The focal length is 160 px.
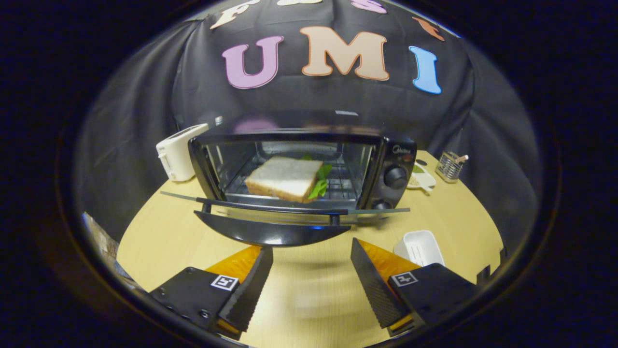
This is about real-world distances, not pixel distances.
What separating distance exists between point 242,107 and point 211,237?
0.612 meters

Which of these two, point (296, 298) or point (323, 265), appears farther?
point (323, 265)

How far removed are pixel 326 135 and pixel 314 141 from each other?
0.017 metres

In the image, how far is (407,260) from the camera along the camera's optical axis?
8.6cm

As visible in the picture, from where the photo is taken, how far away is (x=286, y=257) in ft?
0.758

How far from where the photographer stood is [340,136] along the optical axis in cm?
18.1

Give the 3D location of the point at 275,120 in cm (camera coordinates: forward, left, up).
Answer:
(24.8, 6.3, 11.8)

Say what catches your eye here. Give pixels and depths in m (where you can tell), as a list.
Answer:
- wire-mesh holder [449, 166]
- white toaster [177, 152]
- sandwich [286, 178]: 0.246 m
- pale wooden counter [159, 241]
- small white dish [421, 181]: 0.394 m
- toaster oven [309, 179]: 0.242 m

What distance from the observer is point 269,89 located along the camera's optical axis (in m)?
0.529

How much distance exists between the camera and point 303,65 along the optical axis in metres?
0.454

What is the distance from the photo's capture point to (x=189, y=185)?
38.9 cm

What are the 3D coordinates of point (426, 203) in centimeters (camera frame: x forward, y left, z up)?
(33.1, -29.5, -6.8)

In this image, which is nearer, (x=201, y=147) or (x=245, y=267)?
(x=245, y=267)

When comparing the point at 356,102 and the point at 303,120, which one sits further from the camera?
the point at 356,102

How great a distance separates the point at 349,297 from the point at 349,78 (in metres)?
0.732

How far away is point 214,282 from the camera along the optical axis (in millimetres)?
56

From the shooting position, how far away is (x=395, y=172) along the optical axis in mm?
197

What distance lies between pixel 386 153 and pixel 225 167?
271 mm
